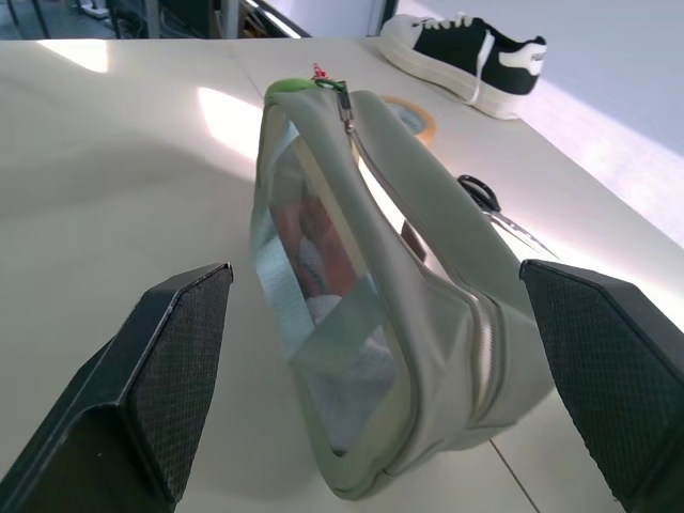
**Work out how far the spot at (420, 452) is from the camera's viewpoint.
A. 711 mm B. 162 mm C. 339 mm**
B.

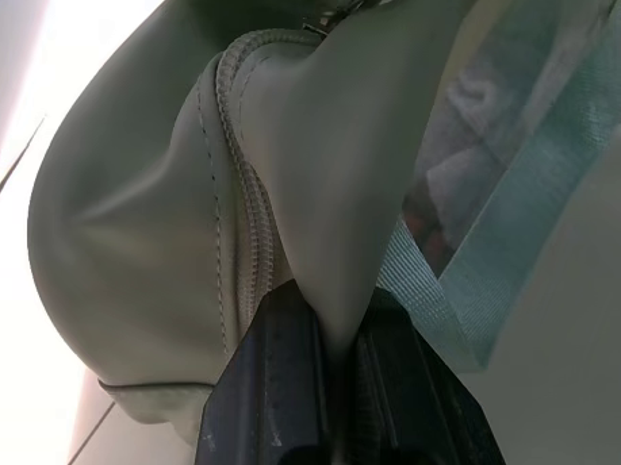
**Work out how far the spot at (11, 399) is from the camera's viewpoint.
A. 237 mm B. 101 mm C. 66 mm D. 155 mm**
A.

